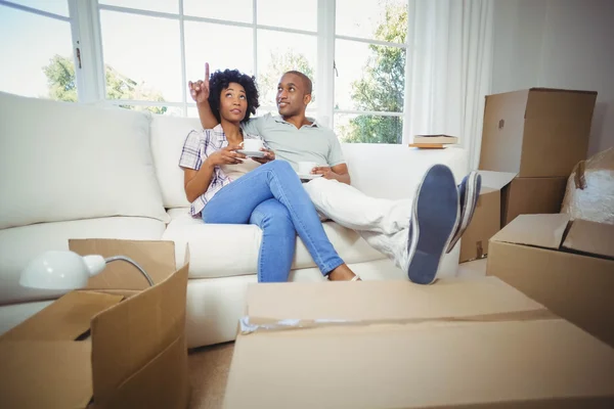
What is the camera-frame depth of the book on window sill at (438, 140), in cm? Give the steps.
Edge pixels: (413, 139), (458, 139)
Real span across the view: about 20.3 cm
Span in the image = 458 - 413 = 45 px
Focal length: about 320 px
Depth = focal length * real span / span in the image = 320 * 20.3 / 45 = 144.4 cm
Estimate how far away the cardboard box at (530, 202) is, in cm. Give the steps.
Edge pixels: (500, 200), (562, 200)
Real span across the view: about 35.3 cm
Span in the image = 562 - 500 = 62 px
Depth = focal length * real span / span in the image = 320 * 35.3 / 62 = 182.2 cm
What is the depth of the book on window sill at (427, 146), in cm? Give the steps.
Edge pixels: (408, 146), (444, 146)
Real span across the view: about 15.7 cm
Span in the image = 444 - 408 = 36 px
Depth = focal length * real span / span in the image = 320 * 15.7 / 36 = 139.6 cm
